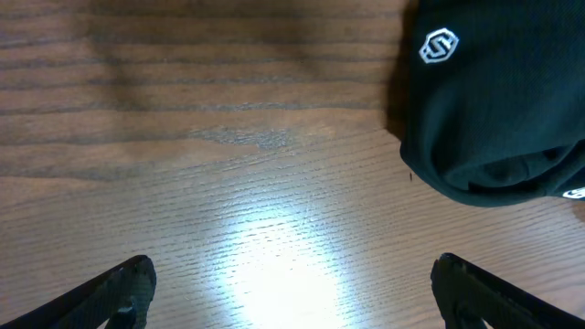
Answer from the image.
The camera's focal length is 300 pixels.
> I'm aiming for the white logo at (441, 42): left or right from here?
right
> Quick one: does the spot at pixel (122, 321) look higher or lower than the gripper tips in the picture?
lower
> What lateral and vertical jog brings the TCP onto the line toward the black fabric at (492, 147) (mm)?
right: 100 millimetres and up: 15 millimetres
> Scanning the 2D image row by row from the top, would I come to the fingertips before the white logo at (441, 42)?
no
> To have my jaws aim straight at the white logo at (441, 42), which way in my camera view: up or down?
up
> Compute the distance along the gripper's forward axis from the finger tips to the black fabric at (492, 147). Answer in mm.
66 millimetres
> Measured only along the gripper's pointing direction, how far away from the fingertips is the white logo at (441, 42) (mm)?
98 millimetres
